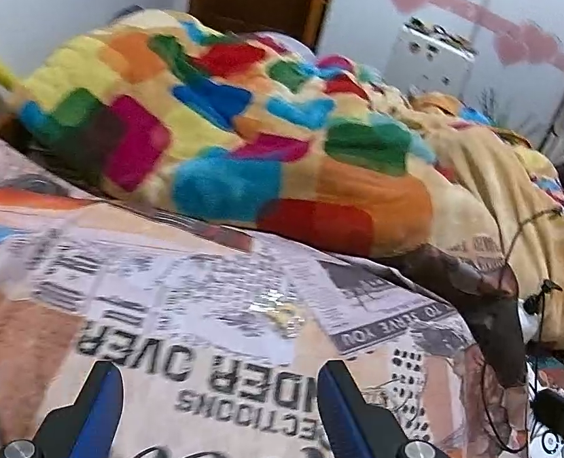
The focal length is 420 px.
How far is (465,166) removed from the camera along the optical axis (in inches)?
30.16

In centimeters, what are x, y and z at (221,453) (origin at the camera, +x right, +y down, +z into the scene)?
(-4.8, 19.4, 32.3)

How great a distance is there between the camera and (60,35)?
4.851 ft

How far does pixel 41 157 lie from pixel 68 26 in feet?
3.968

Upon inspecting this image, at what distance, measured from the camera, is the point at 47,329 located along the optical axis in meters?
0.367

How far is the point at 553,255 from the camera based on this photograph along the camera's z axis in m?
0.645

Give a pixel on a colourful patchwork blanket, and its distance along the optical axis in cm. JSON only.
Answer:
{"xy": [255, 131], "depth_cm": 74.7}

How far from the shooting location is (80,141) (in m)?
0.666

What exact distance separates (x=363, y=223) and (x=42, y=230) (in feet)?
1.446

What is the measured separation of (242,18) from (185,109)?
89.78 inches

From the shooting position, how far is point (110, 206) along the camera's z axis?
53.4 centimetres

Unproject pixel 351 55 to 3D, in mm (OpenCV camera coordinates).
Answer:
(390, -919, 2070)

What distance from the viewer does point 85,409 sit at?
0.274ft

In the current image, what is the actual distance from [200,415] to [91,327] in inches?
5.71

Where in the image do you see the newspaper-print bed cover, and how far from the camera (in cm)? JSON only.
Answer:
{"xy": [3, 302], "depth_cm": 37.1}

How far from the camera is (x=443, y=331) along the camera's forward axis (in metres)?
0.502

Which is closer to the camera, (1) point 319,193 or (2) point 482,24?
(1) point 319,193

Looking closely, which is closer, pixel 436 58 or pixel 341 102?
pixel 341 102

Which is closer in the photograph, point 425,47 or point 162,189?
point 162,189
